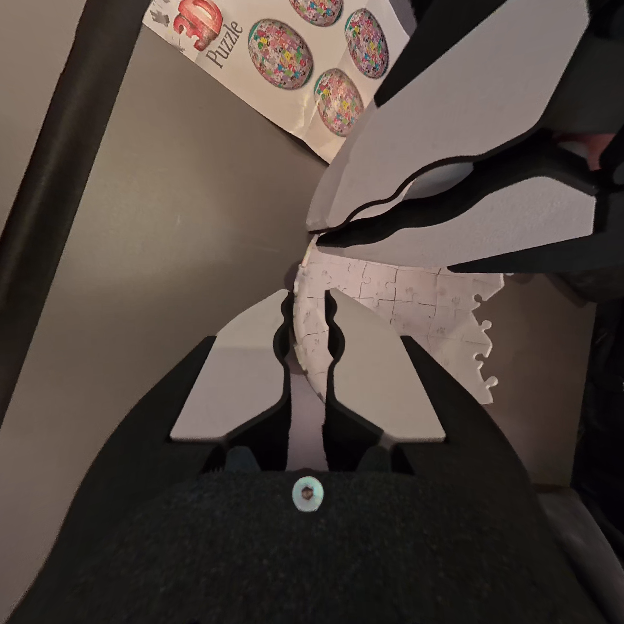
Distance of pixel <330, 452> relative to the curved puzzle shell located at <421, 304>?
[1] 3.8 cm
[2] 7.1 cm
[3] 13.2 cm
3
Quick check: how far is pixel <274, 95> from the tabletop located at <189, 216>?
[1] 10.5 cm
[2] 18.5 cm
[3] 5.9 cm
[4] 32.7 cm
1
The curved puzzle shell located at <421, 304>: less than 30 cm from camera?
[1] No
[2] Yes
2
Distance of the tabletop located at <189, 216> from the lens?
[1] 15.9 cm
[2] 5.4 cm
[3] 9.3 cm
1
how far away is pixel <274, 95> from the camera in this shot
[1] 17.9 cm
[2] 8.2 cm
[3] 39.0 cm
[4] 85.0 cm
1
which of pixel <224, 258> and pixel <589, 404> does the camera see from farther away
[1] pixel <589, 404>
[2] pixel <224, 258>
1
